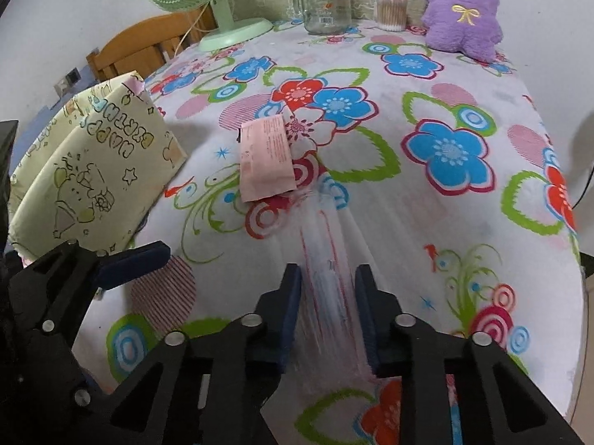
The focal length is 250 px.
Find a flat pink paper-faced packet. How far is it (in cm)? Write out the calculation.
Position in the image: (265, 156)
Endpoints: (239, 162), (291, 153)
Apparent size = √((291 − 239)² + (162 − 153)²) = 53 px
Physical size ≈ 4.0 cm
Depth = focal length × physical size / apparent size = 250 × 4.0 / 53 = 18.9 cm
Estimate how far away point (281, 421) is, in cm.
9.1
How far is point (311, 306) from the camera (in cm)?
12.5
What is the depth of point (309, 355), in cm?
11.1
